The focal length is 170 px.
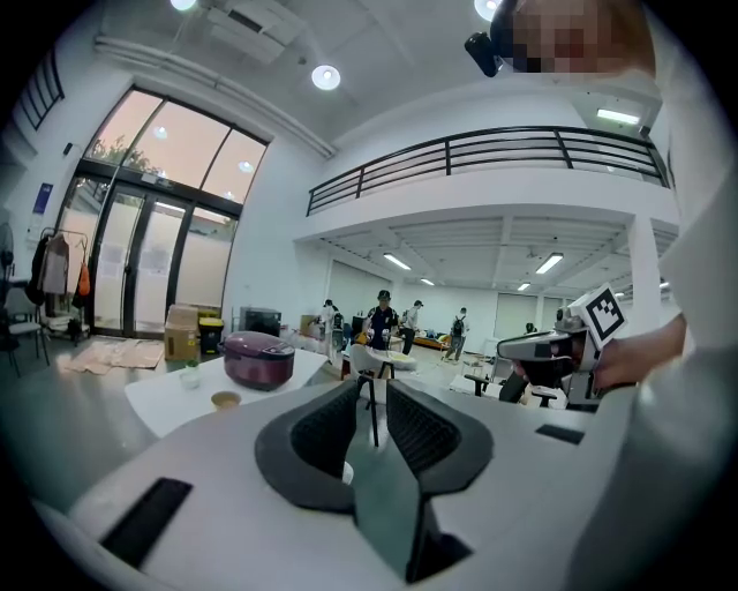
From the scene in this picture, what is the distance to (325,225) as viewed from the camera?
2972 mm

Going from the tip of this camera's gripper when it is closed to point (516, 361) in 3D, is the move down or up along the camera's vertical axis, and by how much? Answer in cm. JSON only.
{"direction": "down", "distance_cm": 5.2}

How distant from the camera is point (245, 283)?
9.690ft

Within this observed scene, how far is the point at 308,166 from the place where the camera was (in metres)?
3.67

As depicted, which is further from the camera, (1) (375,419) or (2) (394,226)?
(2) (394,226)

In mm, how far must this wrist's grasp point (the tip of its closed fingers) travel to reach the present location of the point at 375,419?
1516

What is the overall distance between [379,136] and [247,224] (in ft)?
10.42

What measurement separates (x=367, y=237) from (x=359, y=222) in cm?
115.8

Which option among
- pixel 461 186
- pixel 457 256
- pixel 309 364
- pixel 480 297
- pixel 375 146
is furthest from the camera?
pixel 480 297

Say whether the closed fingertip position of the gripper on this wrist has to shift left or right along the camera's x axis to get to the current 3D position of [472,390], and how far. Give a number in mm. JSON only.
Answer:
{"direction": "right", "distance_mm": 1014}

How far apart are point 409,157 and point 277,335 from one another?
3.63 m

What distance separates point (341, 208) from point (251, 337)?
263.0cm

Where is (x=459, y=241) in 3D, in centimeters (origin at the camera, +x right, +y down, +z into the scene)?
(166.2, -98.7, 299.7)

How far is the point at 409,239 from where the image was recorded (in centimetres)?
344.0

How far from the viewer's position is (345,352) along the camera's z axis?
95.65 inches

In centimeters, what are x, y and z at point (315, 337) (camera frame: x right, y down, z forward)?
(-118.9, 92.9, 356.4)

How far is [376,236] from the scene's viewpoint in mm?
3468

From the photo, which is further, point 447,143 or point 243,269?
point 243,269

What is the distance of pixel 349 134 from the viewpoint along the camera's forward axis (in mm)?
3143

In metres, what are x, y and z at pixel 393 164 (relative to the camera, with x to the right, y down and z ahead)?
(0.366, -2.095, 2.417)

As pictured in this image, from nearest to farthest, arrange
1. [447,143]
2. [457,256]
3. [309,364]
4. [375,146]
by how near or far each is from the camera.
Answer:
[309,364] → [447,143] → [375,146] → [457,256]

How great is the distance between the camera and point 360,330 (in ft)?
16.65

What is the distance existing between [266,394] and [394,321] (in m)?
2.20

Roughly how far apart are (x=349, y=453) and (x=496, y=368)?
11.958 ft

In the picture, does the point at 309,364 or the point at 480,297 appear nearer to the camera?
the point at 309,364

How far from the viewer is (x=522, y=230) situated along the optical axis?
2.05m

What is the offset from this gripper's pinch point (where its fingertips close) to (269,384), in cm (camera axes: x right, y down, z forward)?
(-46.1, 35.1, 55.0)
